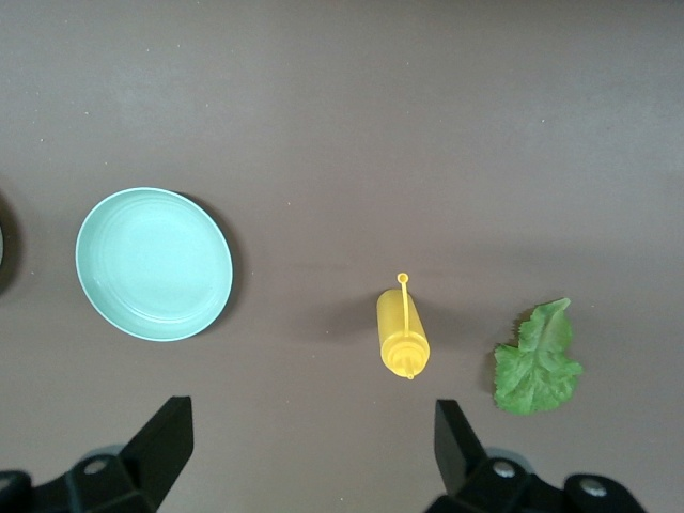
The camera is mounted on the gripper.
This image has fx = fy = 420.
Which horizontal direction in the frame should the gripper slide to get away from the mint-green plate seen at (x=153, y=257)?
right
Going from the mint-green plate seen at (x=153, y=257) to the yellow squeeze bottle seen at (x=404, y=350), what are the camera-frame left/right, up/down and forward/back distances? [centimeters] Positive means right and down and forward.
[+30, +9, -14]
